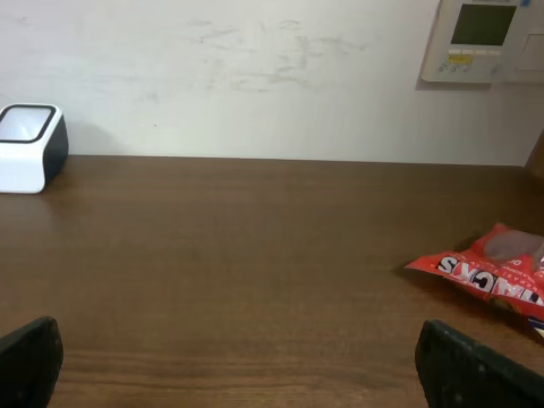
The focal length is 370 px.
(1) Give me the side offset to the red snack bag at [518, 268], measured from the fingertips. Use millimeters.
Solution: Right 250 mm
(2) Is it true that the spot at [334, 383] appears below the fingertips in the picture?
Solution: Yes
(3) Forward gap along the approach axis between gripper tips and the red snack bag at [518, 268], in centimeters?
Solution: 20.2 cm
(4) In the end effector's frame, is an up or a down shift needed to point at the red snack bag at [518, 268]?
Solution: Down
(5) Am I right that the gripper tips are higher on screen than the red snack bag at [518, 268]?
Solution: No
